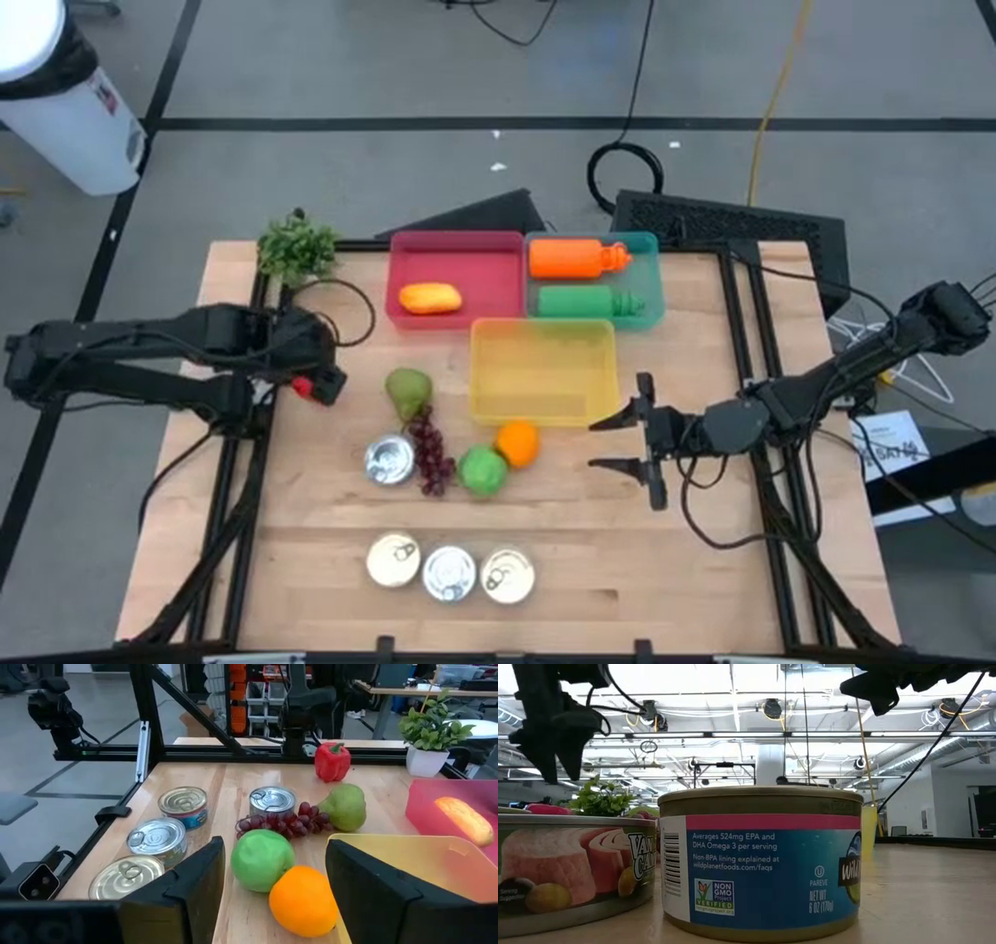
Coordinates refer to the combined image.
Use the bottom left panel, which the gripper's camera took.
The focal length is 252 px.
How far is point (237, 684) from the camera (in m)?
2.523
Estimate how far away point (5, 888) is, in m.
0.279
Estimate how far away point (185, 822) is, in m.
0.423
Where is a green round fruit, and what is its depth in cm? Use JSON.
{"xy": [261, 857], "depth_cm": 30.0}
